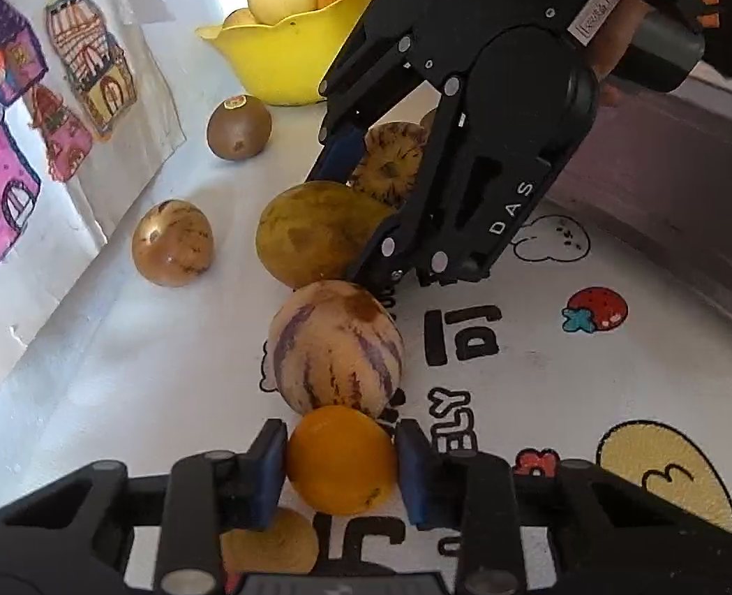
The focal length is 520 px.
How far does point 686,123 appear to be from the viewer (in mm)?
291

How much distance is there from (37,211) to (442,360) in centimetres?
21.1

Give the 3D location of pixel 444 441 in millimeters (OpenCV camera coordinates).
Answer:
(27, 48, 169)

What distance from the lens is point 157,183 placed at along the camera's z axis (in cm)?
36.1

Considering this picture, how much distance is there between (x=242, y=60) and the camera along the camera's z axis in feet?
1.39

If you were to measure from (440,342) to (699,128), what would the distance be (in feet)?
0.81

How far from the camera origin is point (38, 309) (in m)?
0.21

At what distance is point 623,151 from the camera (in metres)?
0.28

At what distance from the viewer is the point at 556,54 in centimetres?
13.1

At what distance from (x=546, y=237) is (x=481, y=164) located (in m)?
0.10

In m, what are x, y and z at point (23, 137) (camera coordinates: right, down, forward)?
(-0.176, -0.085, 0.217)

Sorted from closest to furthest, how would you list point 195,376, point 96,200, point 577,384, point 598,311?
point 577,384 < point 598,311 < point 195,376 < point 96,200

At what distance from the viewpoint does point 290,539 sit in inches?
5.29

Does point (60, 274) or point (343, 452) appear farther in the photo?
point (60, 274)

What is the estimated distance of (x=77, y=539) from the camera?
0.06 m

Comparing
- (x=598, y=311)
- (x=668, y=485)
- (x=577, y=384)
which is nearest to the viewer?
(x=668, y=485)

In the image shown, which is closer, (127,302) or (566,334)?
(566,334)

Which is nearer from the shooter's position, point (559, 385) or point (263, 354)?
point (559, 385)

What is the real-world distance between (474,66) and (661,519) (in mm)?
146

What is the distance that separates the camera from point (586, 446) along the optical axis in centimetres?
15.3

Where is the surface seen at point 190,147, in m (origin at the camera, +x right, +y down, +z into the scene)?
(-0.152, -0.132, 0.422)

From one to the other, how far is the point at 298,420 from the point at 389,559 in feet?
0.22

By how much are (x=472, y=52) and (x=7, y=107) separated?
0.22 metres
